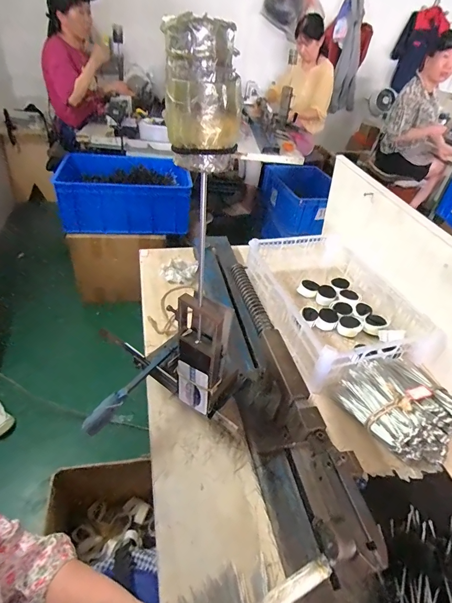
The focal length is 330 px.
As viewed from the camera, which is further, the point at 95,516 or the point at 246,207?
the point at 246,207

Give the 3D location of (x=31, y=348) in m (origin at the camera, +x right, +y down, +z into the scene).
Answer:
(-0.856, 0.206, 1.473)

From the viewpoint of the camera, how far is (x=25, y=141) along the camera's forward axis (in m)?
2.136

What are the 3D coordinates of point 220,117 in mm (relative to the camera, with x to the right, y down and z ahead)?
(-4, -149, 272)

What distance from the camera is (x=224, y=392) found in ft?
1.791

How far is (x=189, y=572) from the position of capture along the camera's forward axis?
439 millimetres

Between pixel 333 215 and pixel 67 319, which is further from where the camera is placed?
pixel 67 319

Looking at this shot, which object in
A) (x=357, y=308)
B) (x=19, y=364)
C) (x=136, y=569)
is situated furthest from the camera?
(x=19, y=364)

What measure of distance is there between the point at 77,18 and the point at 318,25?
4.306ft

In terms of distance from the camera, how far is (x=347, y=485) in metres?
0.375

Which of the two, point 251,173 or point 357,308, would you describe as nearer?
point 357,308

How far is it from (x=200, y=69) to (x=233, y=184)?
2.348 meters

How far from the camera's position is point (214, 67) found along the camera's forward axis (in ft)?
0.834

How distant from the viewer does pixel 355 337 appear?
2.531ft

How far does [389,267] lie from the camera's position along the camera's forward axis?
30.52 inches

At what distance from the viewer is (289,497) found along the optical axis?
475 mm

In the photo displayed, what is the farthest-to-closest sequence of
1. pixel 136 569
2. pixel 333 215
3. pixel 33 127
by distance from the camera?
pixel 33 127
pixel 333 215
pixel 136 569

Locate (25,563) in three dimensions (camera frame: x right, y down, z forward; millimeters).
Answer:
(-181, 236, 302)

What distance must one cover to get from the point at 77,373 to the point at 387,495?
1326mm

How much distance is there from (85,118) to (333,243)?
4.864 ft

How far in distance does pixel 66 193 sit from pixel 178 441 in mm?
1272

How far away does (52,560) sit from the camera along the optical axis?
0.309m

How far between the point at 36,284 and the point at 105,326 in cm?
35.8
